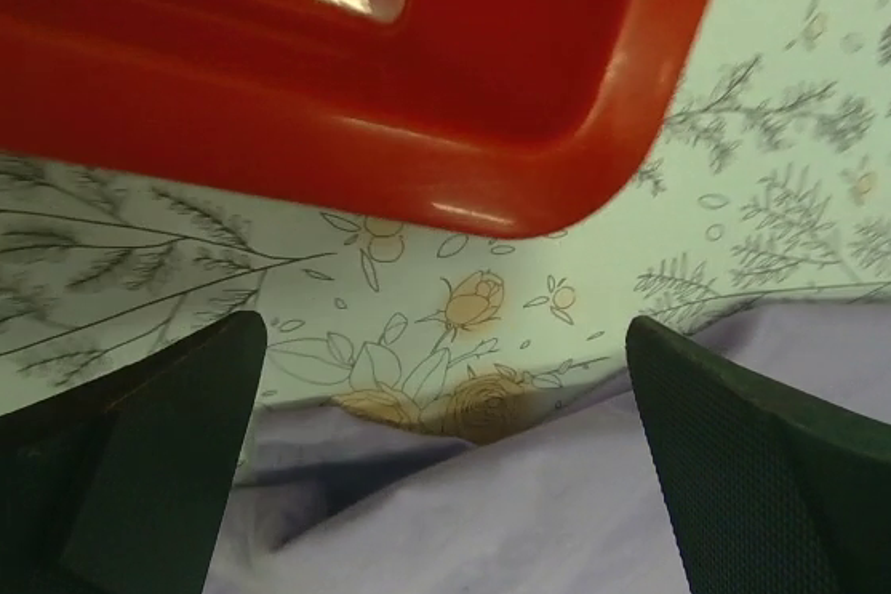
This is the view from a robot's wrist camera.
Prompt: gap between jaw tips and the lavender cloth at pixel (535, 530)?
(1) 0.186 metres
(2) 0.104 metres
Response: 2

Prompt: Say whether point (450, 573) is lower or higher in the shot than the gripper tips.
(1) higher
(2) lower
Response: 2

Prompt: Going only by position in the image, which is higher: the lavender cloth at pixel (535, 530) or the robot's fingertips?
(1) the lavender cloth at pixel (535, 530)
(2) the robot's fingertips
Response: 2

